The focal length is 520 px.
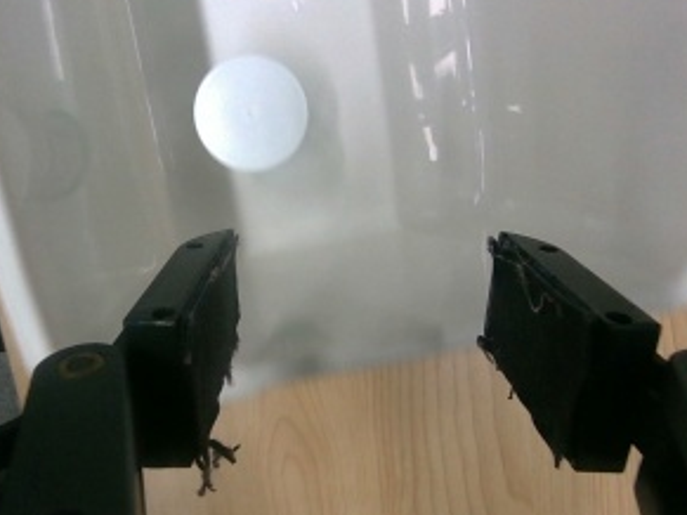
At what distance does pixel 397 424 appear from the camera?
0.902 ft

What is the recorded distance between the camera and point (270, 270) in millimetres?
248

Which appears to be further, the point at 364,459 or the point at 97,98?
the point at 364,459

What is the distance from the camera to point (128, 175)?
0.225 metres

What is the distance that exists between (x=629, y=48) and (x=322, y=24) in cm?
14.9

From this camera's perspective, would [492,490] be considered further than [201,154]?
Yes

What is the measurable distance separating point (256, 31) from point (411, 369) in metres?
0.181

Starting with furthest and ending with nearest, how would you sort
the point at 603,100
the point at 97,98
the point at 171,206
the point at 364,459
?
1. the point at 364,459
2. the point at 603,100
3. the point at 171,206
4. the point at 97,98

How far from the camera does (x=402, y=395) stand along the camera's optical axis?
0.892ft

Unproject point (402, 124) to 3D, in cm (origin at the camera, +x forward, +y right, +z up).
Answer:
(24.5, 2.8, 6.3)

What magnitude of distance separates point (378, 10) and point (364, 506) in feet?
0.828

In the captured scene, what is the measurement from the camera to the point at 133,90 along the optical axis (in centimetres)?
22.1

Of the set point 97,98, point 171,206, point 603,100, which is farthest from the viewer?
point 603,100

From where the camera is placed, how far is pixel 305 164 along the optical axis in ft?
0.789

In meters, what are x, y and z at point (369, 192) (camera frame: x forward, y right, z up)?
(0.248, 0.012, 0.031)

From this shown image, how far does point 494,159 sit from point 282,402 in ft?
0.528

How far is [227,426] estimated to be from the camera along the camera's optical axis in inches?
10.22

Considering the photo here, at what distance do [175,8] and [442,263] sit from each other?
17.1 centimetres

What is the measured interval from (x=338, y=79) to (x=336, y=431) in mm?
176

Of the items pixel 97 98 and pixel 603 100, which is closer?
pixel 97 98

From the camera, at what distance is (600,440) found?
80 mm

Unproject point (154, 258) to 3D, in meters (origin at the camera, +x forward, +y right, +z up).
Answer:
(0.235, -0.088, -0.001)

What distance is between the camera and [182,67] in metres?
0.224
